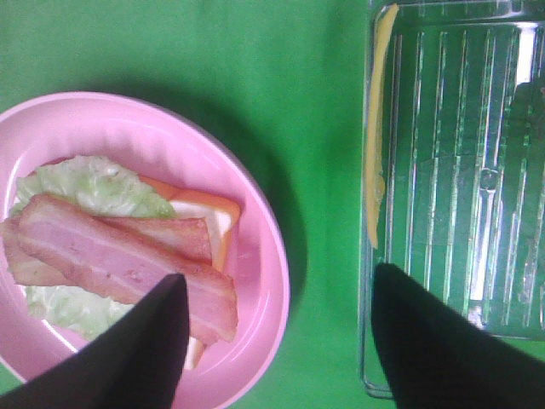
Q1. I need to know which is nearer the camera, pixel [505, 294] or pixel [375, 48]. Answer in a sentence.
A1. That's pixel [375, 48].

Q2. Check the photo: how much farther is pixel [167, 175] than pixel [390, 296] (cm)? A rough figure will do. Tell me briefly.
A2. Roughly 15 centimeters farther from the camera.

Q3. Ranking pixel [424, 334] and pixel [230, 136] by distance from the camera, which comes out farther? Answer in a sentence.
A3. I'd go with pixel [230, 136].

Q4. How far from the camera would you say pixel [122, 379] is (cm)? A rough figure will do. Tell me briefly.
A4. 7 centimeters.

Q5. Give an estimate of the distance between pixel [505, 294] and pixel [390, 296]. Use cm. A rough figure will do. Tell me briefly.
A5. roughly 18 centimeters

